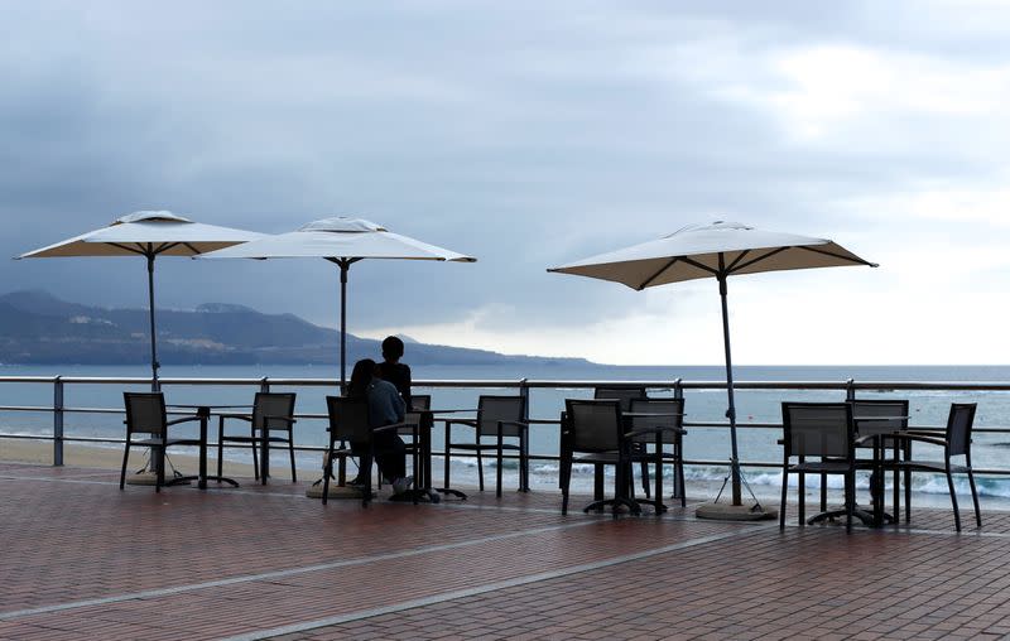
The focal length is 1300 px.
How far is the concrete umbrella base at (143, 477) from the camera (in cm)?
1442.6
